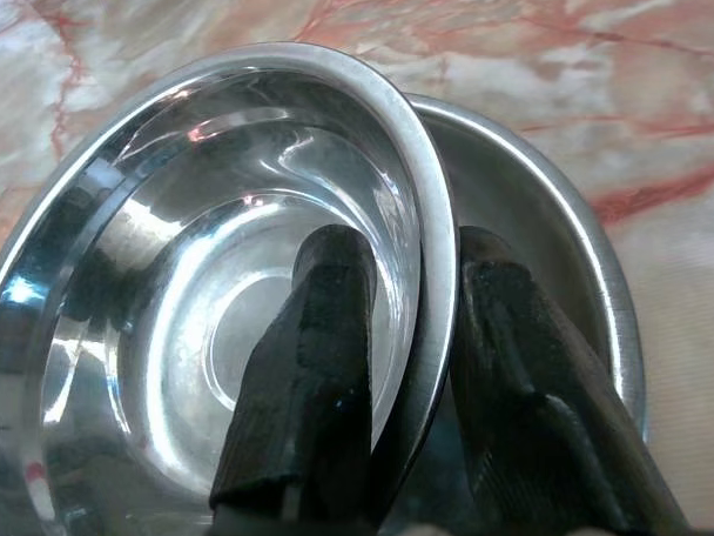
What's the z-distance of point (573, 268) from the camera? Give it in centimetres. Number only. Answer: 11.2
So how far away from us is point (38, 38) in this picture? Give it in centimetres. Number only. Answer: 44.9
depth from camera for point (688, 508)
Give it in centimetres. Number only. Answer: 10.4
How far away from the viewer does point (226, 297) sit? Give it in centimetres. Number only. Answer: 16.0
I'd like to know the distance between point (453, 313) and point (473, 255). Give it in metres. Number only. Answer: 0.012
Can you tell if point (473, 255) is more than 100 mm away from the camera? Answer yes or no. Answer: No.
